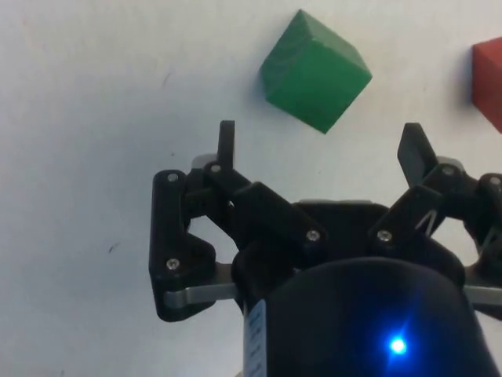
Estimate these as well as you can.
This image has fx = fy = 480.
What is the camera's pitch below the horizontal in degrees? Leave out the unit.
52
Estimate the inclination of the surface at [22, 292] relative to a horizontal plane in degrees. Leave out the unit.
0
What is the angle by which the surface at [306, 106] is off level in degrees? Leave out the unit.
5
